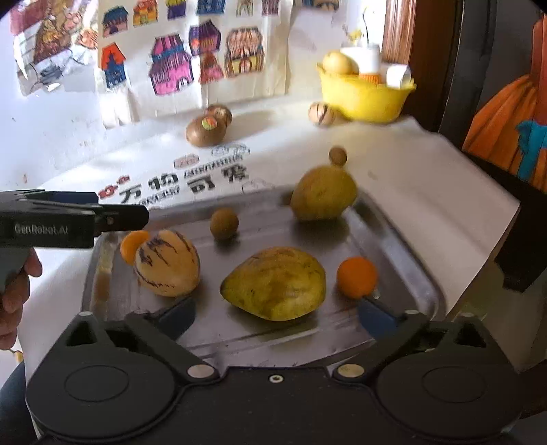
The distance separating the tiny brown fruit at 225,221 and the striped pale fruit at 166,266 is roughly 8.0cm.
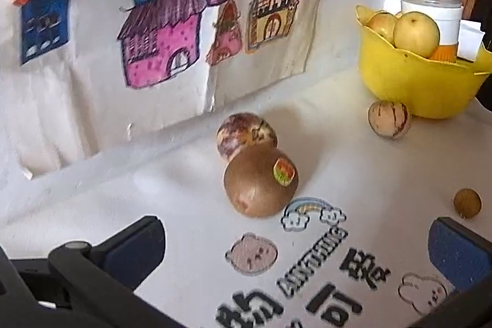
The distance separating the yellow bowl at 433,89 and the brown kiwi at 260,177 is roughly 27.9cm.
